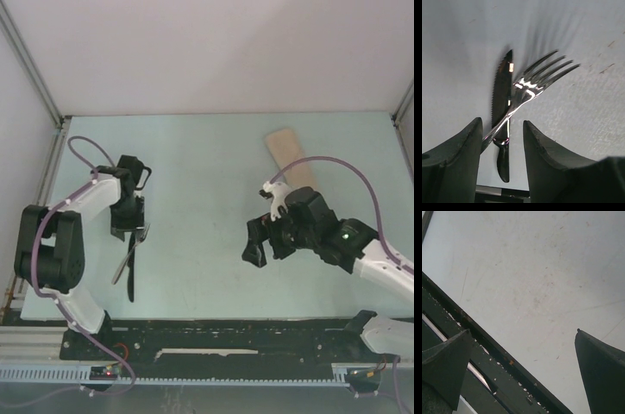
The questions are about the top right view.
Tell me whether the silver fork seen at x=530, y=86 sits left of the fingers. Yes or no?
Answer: No.
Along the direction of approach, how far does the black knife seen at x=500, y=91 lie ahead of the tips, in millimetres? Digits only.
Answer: 29
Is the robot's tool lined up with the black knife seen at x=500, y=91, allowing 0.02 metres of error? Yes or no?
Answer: Yes.
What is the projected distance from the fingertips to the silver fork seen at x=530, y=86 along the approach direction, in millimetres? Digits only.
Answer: 29
